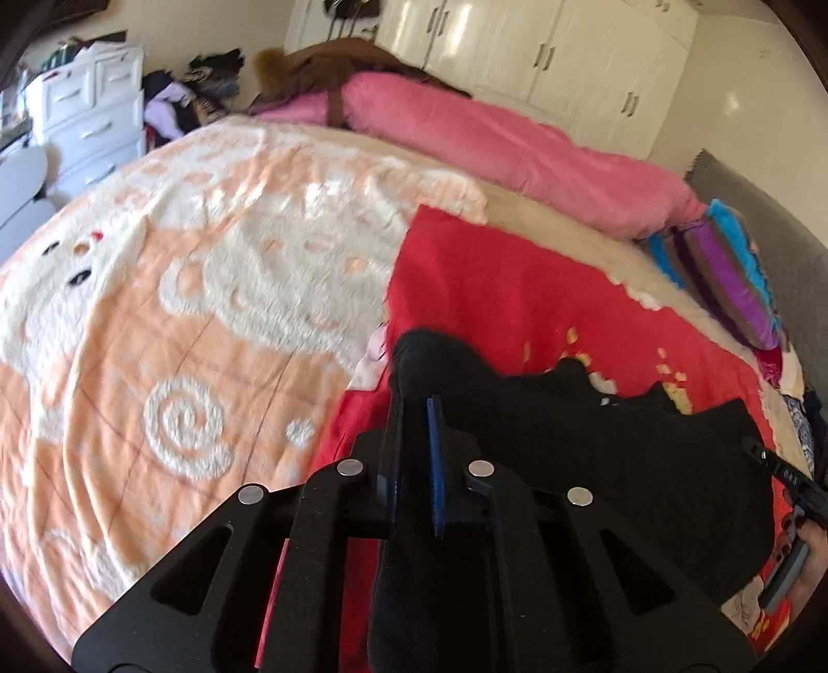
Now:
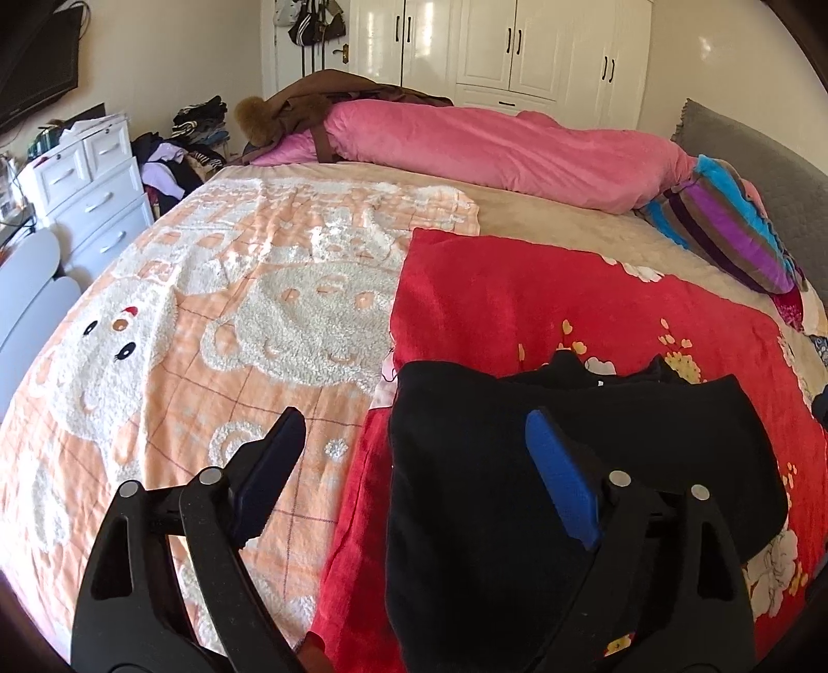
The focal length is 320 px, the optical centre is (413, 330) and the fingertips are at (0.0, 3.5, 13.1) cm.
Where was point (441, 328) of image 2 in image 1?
[443, 310]
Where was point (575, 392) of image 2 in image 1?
[582, 405]
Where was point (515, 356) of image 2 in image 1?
[519, 355]
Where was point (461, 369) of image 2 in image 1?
[471, 355]
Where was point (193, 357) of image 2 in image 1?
[150, 294]
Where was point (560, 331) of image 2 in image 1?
[565, 338]
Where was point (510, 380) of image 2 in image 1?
[514, 381]
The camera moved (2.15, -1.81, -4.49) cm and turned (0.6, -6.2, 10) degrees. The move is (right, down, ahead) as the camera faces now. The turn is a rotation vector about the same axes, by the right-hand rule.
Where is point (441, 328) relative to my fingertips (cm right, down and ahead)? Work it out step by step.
In image 1: (443, 310)
Lens distortion: small
With the camera's turn undone = (443, 310) rotated by (-0.6, 6.2, -10) degrees = (474, 305)
Disparity in x = 474 - 441 = 33 px
Pixels from centre = 474 - 413 = 61 px
Depth = (focal length · move right - pixels from centre · move ahead) / disparity = (320 · 2.15 - 61 · (-4.49)) / 33 = (688 - (-273.89)) / 33 = 961.89 / 33 = 29.1 cm
Right of the camera = (x - centre x) · depth / focal length = (441 - 413) · 29.1 / 320 = 2.5 cm
Down from the camera = (y - centre y) · depth / focal length = (328 - 330) · 29.1 / 320 = -0.2 cm
From the fingertips = (right, down, depth) - fingertips = (2.5, -0.2, 29.1) - (0.0, 3.5, 13.1) = (2.5, -3.7, 16.0) cm
Between the fingers? no
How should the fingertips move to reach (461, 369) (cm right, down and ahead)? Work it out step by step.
In image 1: (471, 355)
Lens distortion: small
With the camera's turn undone = (471, 355) rotated by (-0.6, 6.2, -10) degrees = (511, 345)
Disparity in x = 511 - 461 = 50 px
Pixels from centre = 511 - 413 = 98 px
Depth = (focal length · move right - pixels from centre · move ahead) / disparity = (320 · 2.15 - 98 · (-4.49)) / 50 = (688 - (-440.02)) / 50 = 1128.02 / 50 = 22.6 cm
Right of the camera = (x - centre x) · depth / focal length = (461 - 413) · 22.6 / 320 = 3.4 cm
Down from the camera = (y - centre y) · depth / focal length = (369 - 330) · 22.6 / 320 = 2.8 cm
From the fingertips = (right, down, depth) - fingertips = (3.4, 2.8, 22.6) - (0.0, 3.5, 13.1) = (3.4, -0.7, 9.5) cm
Between the fingers? no
